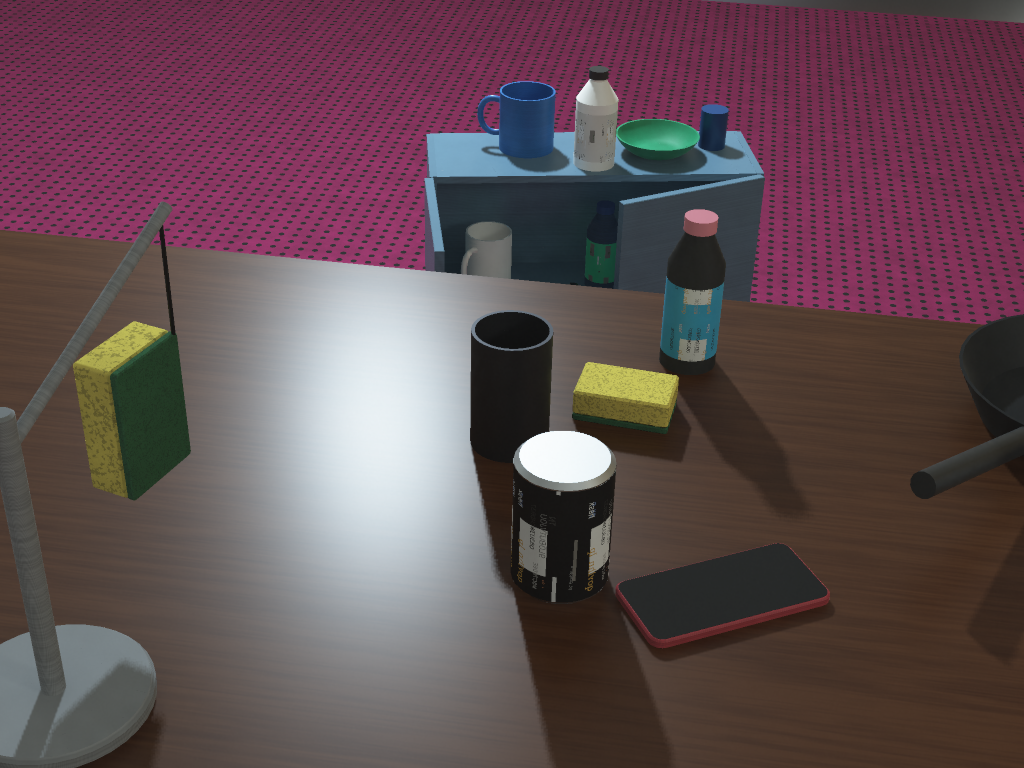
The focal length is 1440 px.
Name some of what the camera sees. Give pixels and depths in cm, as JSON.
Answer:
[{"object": "mug", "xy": [509, 382], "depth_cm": 117.9}]

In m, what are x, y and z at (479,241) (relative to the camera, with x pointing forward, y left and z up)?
(2.368, 0.053, 0.234)

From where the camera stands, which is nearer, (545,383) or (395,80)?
(545,383)

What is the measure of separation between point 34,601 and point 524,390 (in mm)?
435

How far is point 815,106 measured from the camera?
15.034 ft

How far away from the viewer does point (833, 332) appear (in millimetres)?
1425

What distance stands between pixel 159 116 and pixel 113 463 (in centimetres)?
359.4

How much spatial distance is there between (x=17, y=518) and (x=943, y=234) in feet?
10.80

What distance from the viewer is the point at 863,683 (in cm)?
100.3

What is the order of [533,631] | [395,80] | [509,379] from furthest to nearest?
[395,80] → [509,379] → [533,631]

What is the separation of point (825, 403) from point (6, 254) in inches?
33.94

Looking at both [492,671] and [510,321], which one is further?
[510,321]

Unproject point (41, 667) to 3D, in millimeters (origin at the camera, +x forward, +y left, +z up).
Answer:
(942, 307, -185)

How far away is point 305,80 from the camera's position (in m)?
4.68

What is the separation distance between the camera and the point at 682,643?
1.03m

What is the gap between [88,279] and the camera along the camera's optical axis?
148.5 cm

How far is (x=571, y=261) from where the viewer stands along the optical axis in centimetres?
252.5

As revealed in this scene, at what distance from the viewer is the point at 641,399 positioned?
125.6cm
